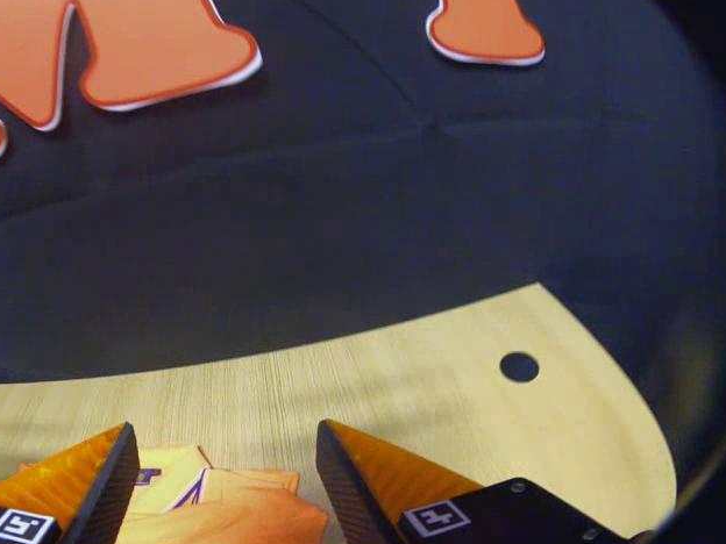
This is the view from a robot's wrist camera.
For point column 191, row 15 versus point column 104, row 416, the deeper object is point column 104, row 416.
The nearer to the camera, of point column 35, row 193 and point column 63, row 58, is point column 63, row 58.
The range from the camera to point column 407, row 438 is 0.358 meters.
The 3D distance between point column 63, row 58 and point column 407, row 438 comes to 0.511 meters.
